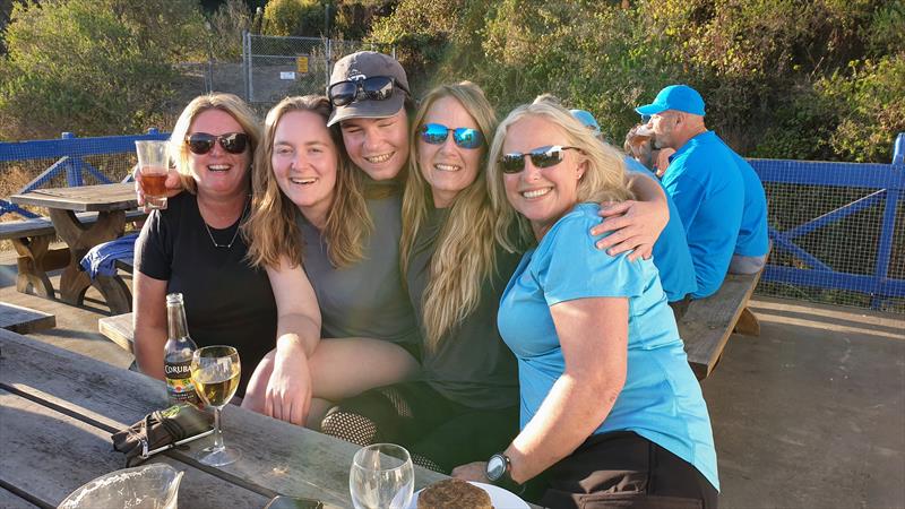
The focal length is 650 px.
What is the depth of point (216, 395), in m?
1.574
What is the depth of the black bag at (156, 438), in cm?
157.2
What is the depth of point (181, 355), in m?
1.787
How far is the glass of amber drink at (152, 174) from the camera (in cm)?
246.5
